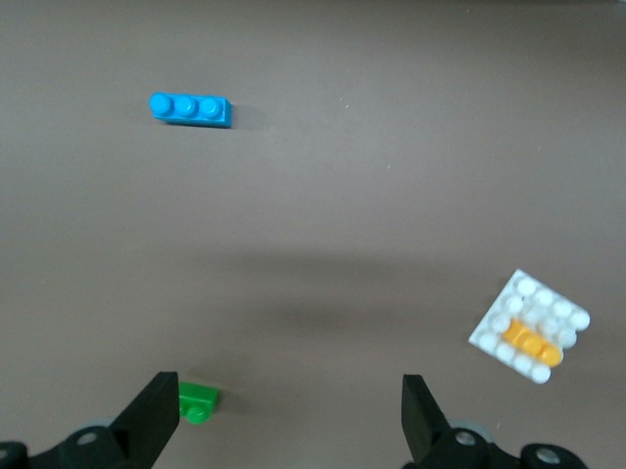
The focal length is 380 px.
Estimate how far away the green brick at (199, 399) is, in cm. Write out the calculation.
Actual size ≈ 5.7 cm
Endpoints: (199, 384), (199, 423)
Size in the image = 423 − 384 = 39 px
Depth = focal length × actual size ÷ size in the image = 380 × 5.7 ÷ 39 = 55.5 cm
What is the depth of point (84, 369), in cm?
58.1
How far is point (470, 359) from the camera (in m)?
0.573
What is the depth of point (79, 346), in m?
0.575
